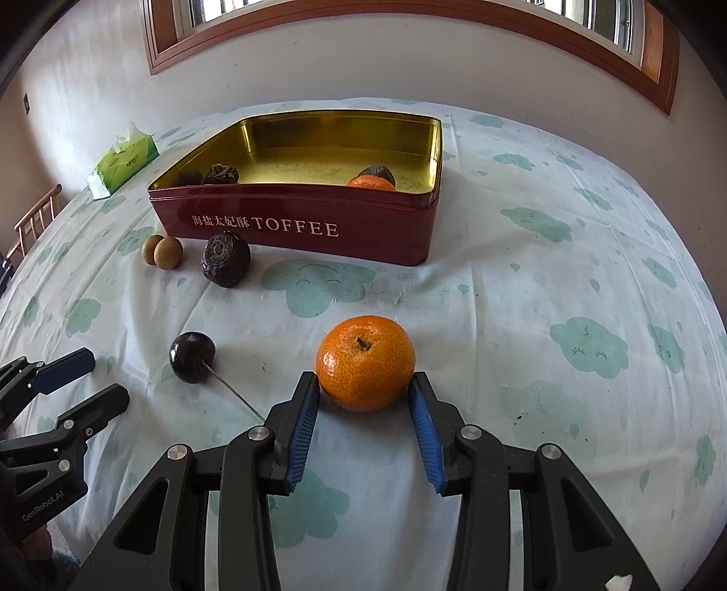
> Judging by the image, how wide do you think the orange at pixel column 364, row 360 is?
3.8 cm.
> Please tell me the depth of the orange at pixel column 364, row 360 as seen from the camera.
10.3 cm.
